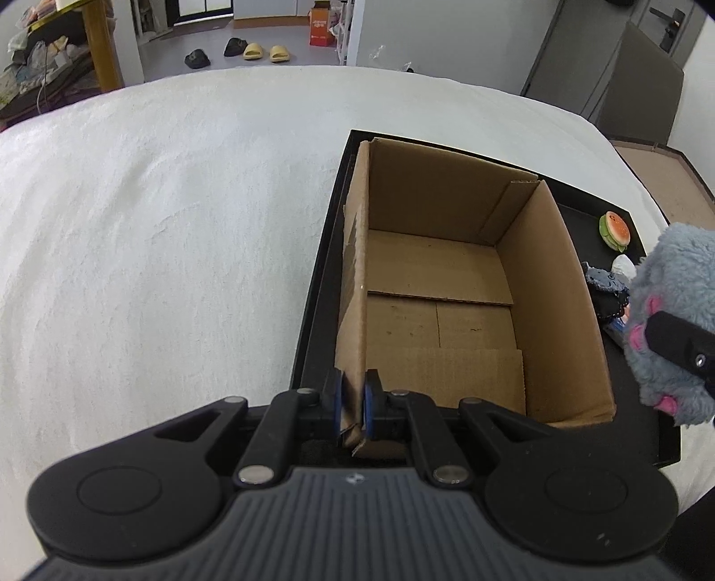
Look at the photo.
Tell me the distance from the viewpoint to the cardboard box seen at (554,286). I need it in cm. approximately 19.9 cm
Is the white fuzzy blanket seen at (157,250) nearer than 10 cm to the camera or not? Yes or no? no
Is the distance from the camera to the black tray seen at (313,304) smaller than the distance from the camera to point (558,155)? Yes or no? yes
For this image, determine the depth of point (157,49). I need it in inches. approximately 59.4 in
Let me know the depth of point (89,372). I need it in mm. approximately 202 mm
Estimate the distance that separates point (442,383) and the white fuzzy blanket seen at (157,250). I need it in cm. approximately 26.7 cm
